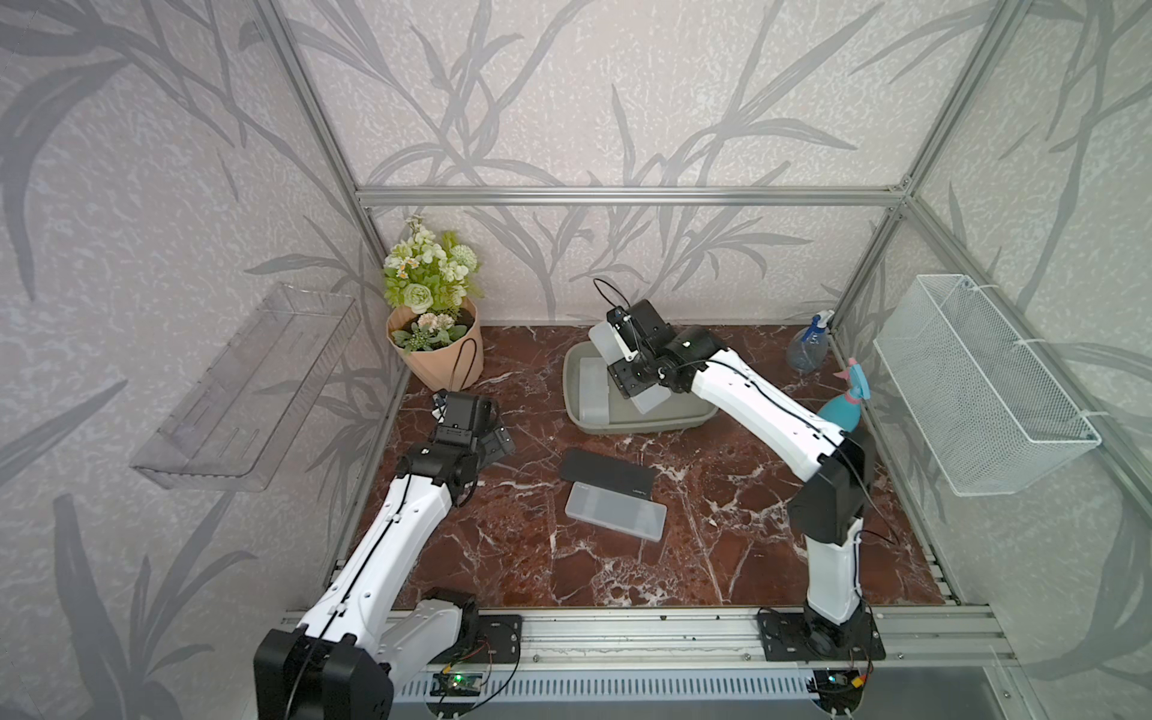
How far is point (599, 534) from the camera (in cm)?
86.9
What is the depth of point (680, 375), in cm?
58.7
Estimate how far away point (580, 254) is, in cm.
111.2
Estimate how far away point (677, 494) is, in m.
0.919
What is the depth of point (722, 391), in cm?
55.1
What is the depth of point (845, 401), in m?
0.920
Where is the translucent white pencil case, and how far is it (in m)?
(593, 389), 1.066 m
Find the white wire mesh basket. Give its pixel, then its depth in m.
(976, 413), 0.788 m
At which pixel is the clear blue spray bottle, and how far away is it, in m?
(807, 353), 1.149 m
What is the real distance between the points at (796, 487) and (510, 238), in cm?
85.8
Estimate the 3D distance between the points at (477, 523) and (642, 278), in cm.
71.0
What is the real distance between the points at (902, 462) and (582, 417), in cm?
73.8
